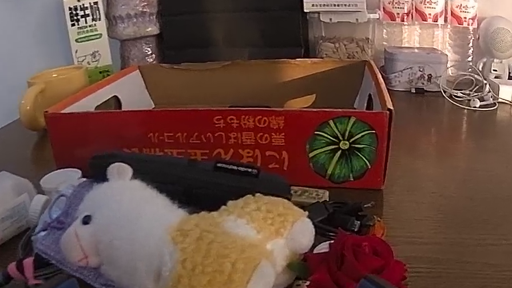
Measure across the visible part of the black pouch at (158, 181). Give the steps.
Physical size ~ 15.4 cm
Edges: (83, 174), (290, 195)
Size in the image = sqrt((290 - 83)**2 + (195 - 174)**2) = 208 px
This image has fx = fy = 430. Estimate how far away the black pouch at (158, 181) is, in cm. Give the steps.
Distance = focal length * physical size / size in the image = 430 * 15.4 / 208 = 31.8 cm
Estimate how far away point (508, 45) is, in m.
0.604
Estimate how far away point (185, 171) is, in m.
0.291
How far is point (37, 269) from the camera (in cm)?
25.0
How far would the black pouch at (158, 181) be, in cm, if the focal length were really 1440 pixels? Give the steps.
Distance = focal length * physical size / size in the image = 1440 * 15.4 / 208 = 106.6 cm
